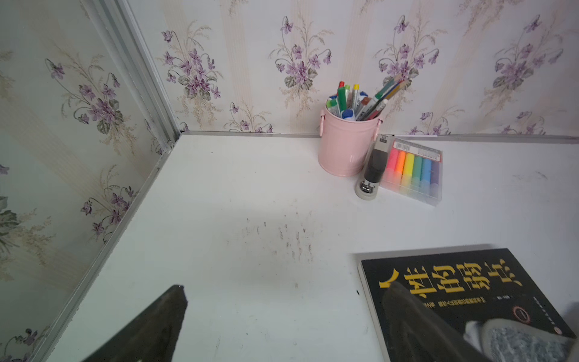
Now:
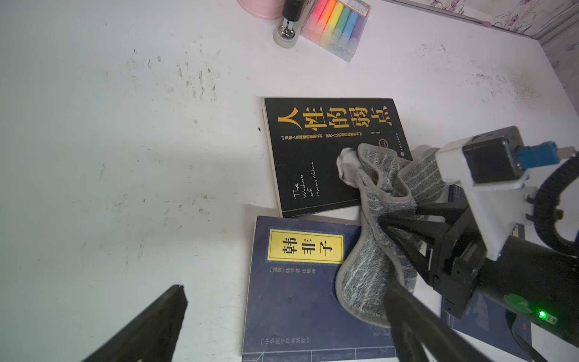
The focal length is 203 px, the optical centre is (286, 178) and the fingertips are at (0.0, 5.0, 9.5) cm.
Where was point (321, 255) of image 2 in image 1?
out of view
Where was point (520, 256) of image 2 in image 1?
out of view
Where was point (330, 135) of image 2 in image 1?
[444, 304]
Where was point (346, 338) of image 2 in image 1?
out of view
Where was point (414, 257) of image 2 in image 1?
out of view
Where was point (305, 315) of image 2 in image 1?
out of view
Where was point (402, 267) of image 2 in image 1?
out of view
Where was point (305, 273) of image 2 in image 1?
out of view
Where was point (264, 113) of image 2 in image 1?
[362, 274]
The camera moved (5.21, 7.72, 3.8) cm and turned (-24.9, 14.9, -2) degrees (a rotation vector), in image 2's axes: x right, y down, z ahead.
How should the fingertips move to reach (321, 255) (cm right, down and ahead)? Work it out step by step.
In image 1: out of view, so can't triangulate
Depth: about 23.4 cm
Right of the camera: about 4.1 cm
Down from the camera: about 8.4 cm
From the fingertips = (right, down, depth) - fingertips = (4.1, 8.4, 23.4) - (0.0, 5.0, 9.5) = (4.1, 3.4, 13.9) cm
Would the fingertips close on that exact spot? no
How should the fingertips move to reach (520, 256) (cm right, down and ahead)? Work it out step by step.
In image 1: out of view, so can't triangulate
Depth: about 16.7 cm
Right of the camera: about 19.4 cm
Down from the camera: about 6.1 cm
From the fingertips = (right, down, depth) - fingertips = (19.4, 6.1, 16.7) - (0.0, 5.0, 9.5) = (19.4, 1.1, 7.2) cm
Would the fingertips close on that exact spot? no
